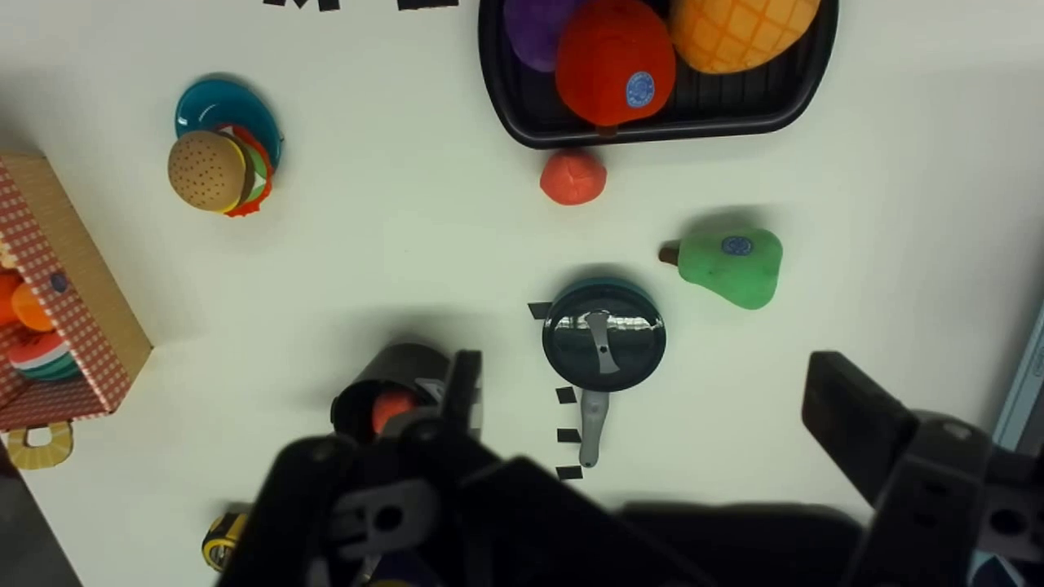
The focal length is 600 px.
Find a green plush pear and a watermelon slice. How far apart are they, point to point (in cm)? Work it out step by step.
Green plush pear: at (734, 269), depth ≈ 47.4 cm
Watermelon slice: at (45, 359), depth ≈ 62.4 cm
Difference across the image ≈ 67.2 cm
Depth difference = 62.4 − 47.4 = 15.0 cm
Straight-line distance = √(difference across the image² + depth difference²) = √(67.2² + 15.0²) = 68.9 cm
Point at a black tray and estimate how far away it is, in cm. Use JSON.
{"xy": [734, 101], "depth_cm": 46.7}
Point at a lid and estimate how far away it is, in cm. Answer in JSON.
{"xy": [606, 339], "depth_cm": 54.4}
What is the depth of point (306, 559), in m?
0.084
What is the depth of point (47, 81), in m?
0.542
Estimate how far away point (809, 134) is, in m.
0.479
